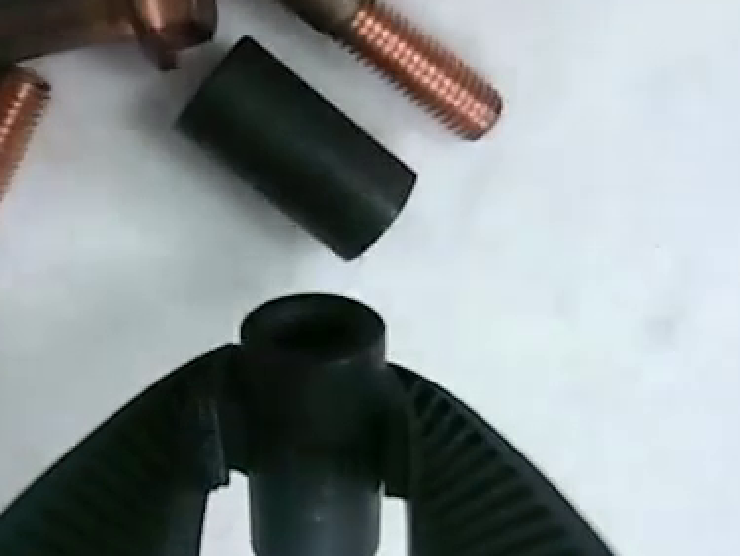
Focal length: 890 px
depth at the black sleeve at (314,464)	12cm
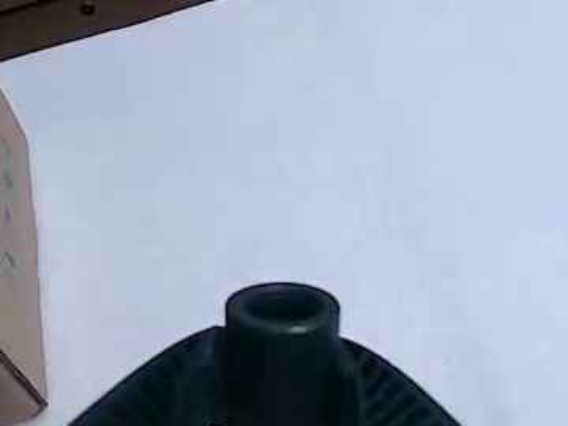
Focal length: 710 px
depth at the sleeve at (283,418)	12cm
